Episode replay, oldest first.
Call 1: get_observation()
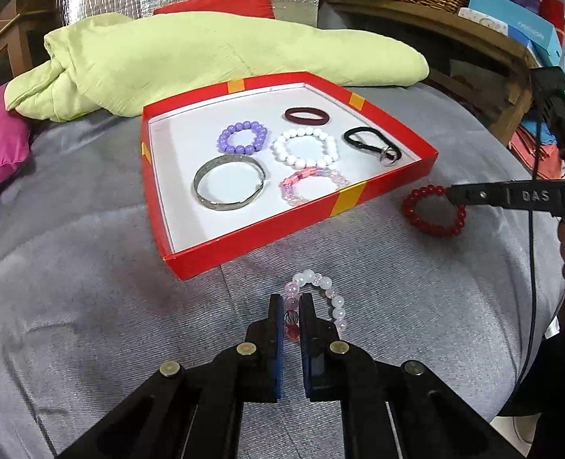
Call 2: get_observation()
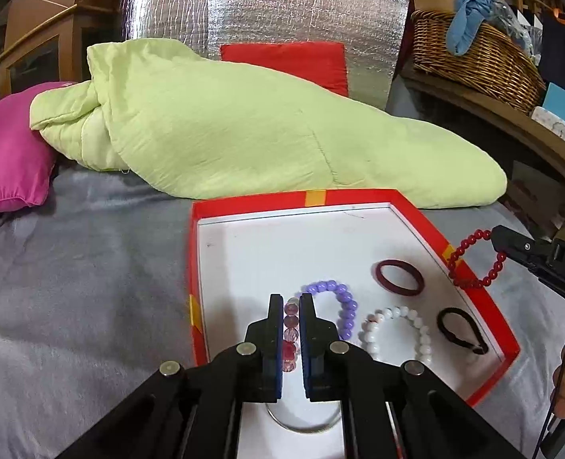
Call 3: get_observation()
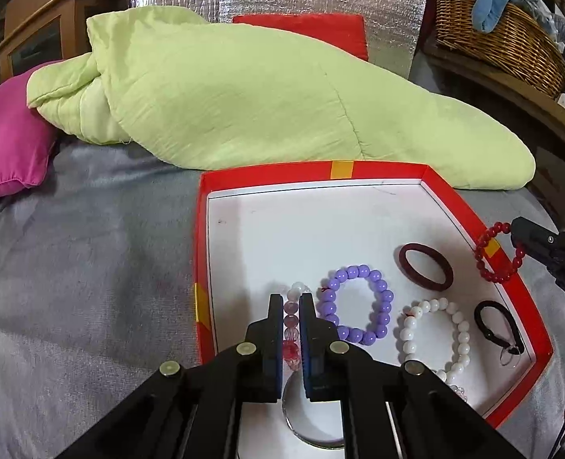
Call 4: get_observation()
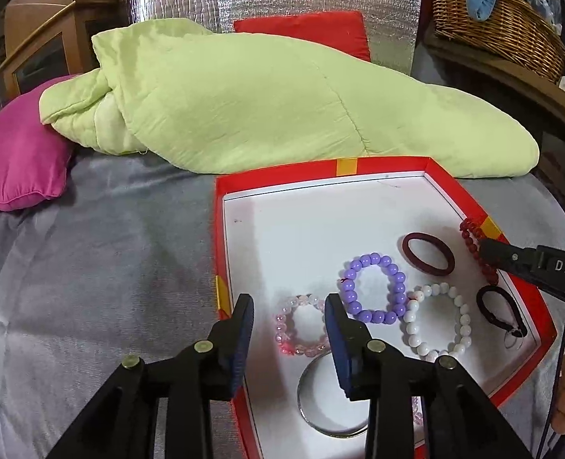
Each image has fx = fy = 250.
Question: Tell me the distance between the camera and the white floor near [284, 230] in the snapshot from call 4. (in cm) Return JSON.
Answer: {"value_cm": 22.0}

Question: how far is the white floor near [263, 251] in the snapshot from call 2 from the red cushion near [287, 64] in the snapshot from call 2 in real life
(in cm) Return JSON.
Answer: {"value_cm": 67.6}

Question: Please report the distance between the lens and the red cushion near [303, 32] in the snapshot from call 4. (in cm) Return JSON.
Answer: {"value_cm": 55.8}

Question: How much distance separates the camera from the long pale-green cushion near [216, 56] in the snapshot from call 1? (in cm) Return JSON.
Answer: {"value_cm": 30.0}

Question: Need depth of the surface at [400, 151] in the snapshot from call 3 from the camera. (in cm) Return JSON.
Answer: {"value_cm": 26.5}

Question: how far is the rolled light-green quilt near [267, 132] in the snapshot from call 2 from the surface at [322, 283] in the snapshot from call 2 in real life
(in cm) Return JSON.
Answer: {"value_cm": 18.0}

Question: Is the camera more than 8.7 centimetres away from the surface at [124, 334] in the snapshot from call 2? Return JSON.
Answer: {"value": true}

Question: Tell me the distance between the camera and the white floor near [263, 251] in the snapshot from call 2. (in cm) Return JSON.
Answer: {"value_cm": 23.8}

